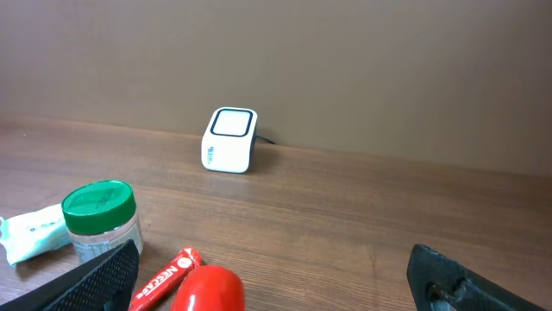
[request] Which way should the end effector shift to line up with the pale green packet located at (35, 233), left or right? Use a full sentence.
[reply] Relative to the end effector, the pale green packet located at (35, 233) falls on the left.
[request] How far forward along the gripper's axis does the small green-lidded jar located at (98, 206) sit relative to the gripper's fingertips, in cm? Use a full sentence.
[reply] The approach depth from the fingertips to the small green-lidded jar located at (98, 206) is about 15.6 cm.
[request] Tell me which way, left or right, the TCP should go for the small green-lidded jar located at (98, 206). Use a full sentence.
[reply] From the hand's current position, the small green-lidded jar located at (98, 206) is to the left.
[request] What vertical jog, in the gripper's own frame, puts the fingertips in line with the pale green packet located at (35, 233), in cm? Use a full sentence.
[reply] For the arm to point straight at the pale green packet located at (35, 233), its up/down shift in the gripper's frame is 14.0 cm down.
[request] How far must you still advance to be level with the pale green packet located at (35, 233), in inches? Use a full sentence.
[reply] The approach depth from the fingertips to the pale green packet located at (35, 233) is about 6.9 in.
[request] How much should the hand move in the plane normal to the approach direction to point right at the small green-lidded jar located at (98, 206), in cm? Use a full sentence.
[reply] Aligning the claw with the small green-lidded jar located at (98, 206) in gripper coordinates takes 17.4 cm left and 9.0 cm down.
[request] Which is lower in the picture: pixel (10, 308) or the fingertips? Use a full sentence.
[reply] Pixel (10, 308) is lower in the picture.
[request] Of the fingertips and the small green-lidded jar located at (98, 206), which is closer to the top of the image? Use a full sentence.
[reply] The small green-lidded jar located at (98, 206) is closer to the top edge than the fingertips.
